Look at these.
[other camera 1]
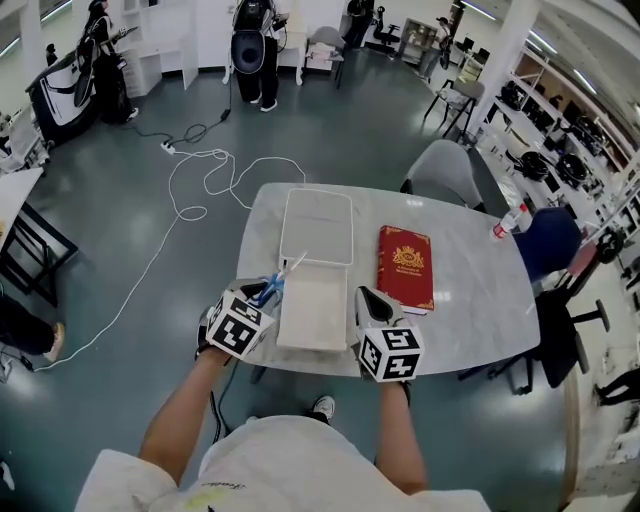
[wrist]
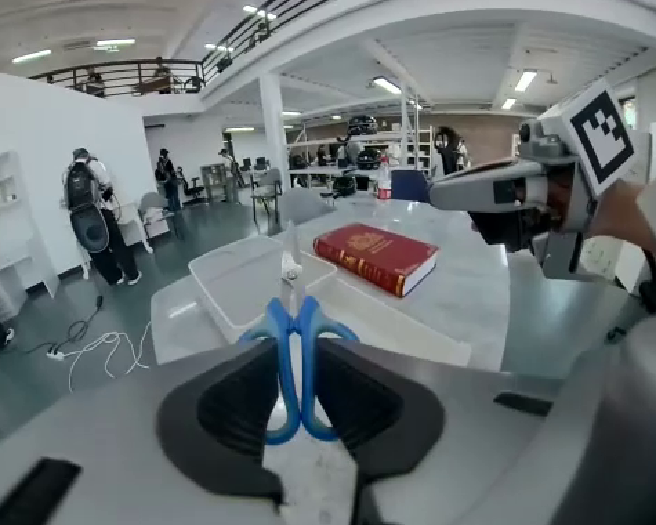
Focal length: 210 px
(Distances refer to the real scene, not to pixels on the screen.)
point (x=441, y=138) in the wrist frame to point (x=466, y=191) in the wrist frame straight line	1.5 m
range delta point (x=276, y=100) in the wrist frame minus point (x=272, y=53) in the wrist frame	0.6 m
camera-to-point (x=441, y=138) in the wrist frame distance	1.2 m
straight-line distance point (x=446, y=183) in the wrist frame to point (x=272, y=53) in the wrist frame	3.6 m
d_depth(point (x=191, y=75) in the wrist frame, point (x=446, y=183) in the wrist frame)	3.0 m
